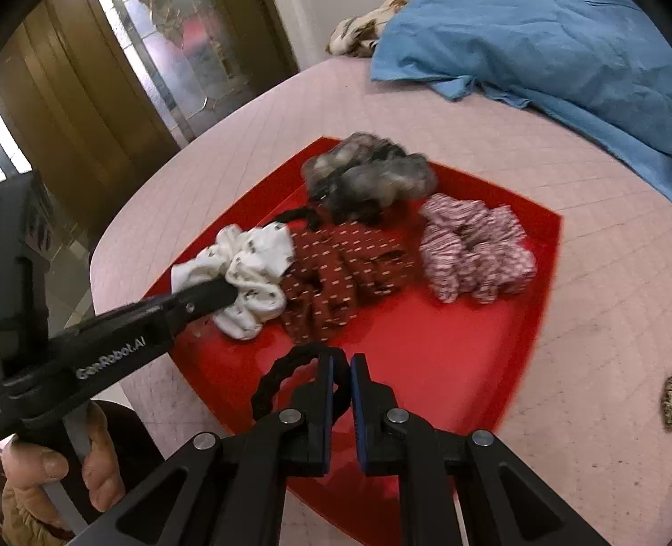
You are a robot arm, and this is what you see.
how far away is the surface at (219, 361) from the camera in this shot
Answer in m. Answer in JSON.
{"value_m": 0.172}

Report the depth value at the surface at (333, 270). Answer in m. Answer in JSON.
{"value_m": 0.157}

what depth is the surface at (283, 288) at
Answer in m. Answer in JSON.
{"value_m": 0.164}

